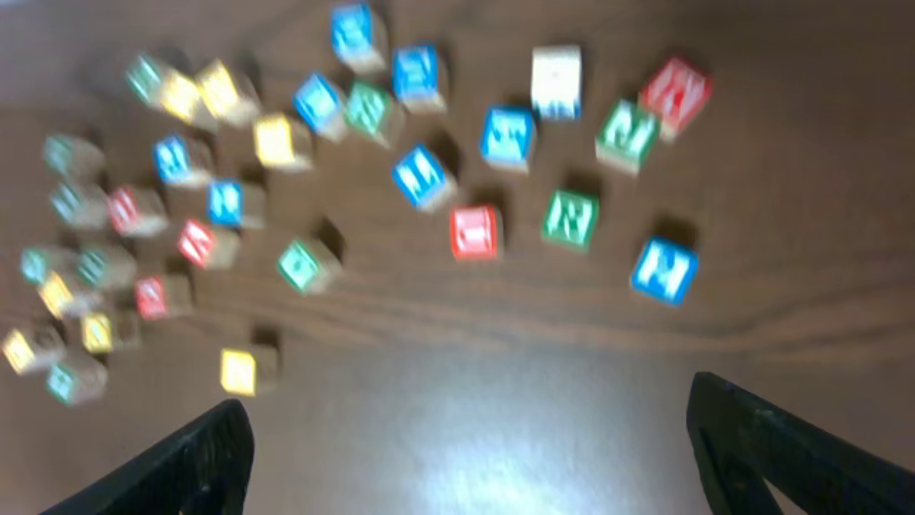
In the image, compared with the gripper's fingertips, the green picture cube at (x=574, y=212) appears higher.
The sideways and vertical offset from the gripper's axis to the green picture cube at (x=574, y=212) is 7.4 cm right and 2.5 cm down.
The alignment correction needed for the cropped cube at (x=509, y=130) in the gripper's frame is 3.5 cm right and 2.0 cm up.
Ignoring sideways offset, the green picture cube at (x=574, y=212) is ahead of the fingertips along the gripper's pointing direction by 20.3 cm.
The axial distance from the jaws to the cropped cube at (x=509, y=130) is 23.6 cm.
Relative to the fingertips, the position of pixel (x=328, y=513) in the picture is lower.
